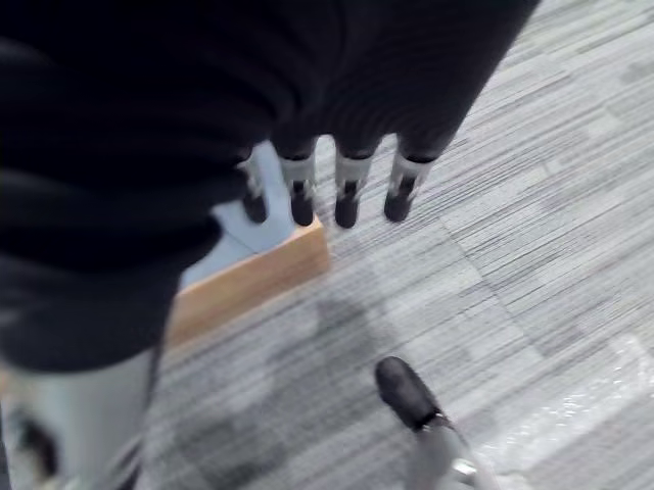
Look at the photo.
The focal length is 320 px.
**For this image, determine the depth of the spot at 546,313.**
About 562mm.

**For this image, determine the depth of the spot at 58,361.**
About 130mm.

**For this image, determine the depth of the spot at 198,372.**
About 596mm.

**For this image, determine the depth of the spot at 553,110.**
About 679mm.

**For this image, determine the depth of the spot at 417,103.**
About 80mm.

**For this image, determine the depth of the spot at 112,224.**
About 69mm.

